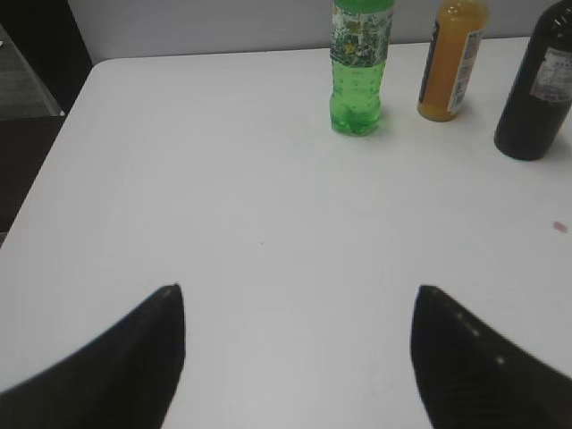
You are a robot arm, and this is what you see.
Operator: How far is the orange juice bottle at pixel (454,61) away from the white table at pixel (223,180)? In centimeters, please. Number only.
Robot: 28.5
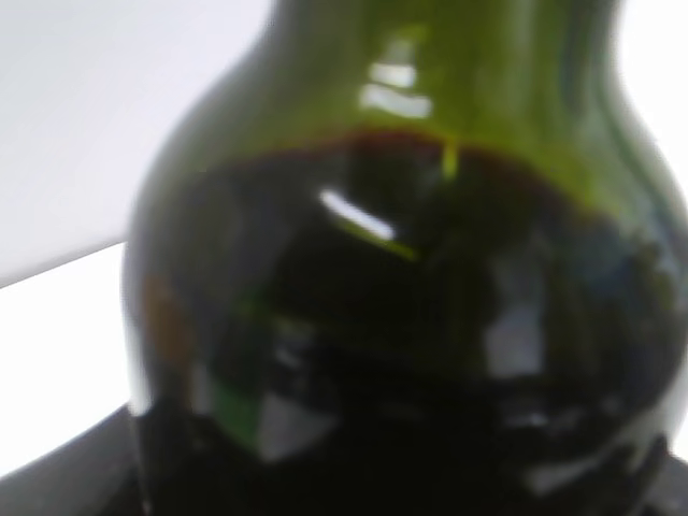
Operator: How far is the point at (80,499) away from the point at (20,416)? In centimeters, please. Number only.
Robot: 13.9
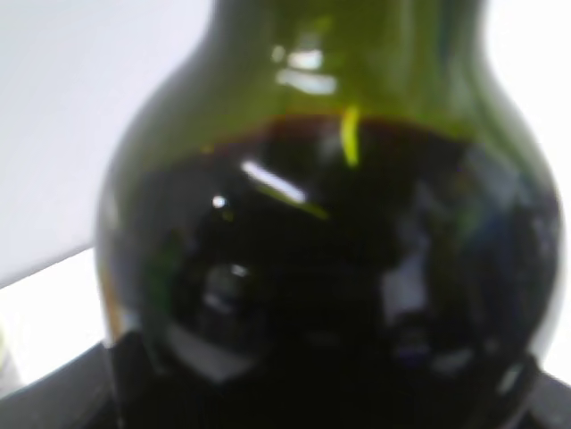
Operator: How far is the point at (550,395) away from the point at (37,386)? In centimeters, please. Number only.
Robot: 8.3
